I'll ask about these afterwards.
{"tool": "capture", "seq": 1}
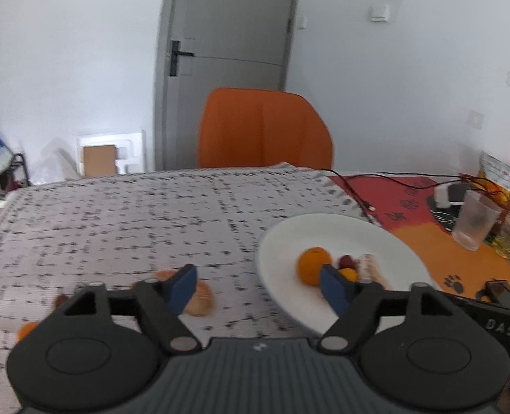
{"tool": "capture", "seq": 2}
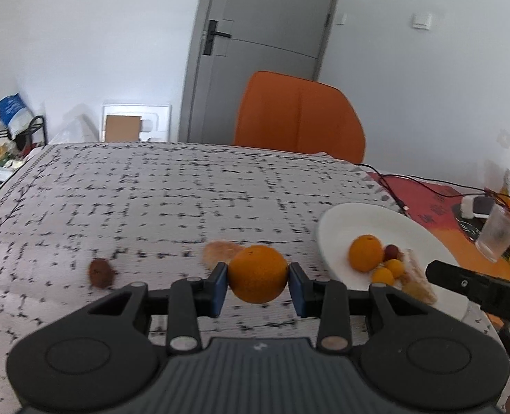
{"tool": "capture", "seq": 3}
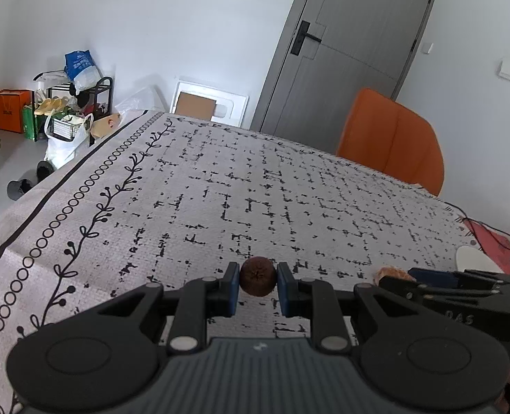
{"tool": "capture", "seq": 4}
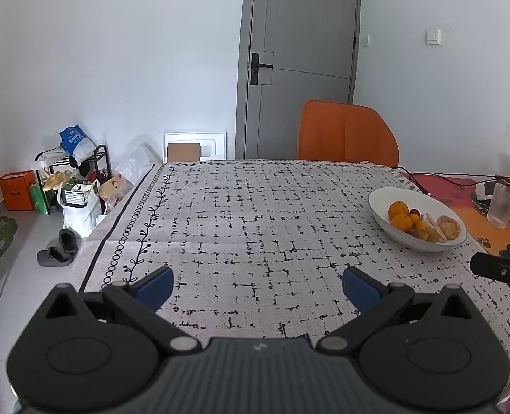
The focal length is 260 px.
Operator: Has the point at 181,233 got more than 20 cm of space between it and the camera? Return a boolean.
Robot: True
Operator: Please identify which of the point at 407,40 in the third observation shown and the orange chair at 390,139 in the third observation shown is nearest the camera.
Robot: The closer one is the orange chair at 390,139 in the third observation shown.
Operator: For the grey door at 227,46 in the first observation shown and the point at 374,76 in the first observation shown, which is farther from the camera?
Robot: It would be the grey door at 227,46 in the first observation shown.
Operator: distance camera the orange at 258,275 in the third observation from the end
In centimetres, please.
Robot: Depth: 13.3 cm.
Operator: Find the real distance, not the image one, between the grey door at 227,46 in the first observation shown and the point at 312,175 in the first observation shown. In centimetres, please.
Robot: I get 132.2 cm.
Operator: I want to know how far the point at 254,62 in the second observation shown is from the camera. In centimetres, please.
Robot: About 147.4 cm from the camera.
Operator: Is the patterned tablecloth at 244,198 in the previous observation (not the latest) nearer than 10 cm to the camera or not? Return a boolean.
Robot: False
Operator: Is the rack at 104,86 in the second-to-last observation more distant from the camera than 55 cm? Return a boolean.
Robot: True
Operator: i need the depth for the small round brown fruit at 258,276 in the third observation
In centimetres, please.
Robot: That's 13.2 cm.
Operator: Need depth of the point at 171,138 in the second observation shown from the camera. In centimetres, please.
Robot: 162.4 cm or so.
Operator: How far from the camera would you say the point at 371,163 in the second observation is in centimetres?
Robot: Somewhere near 117.8 cm.
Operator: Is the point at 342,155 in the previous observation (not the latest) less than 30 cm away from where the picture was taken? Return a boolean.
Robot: False
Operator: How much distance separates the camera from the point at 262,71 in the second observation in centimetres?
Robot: It's roughly 70.6 cm from the lens.
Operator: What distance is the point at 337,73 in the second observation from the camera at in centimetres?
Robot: It's roughly 140.1 cm from the lens.
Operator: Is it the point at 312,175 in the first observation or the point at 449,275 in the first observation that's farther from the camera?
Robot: The point at 312,175 in the first observation sits farther back.
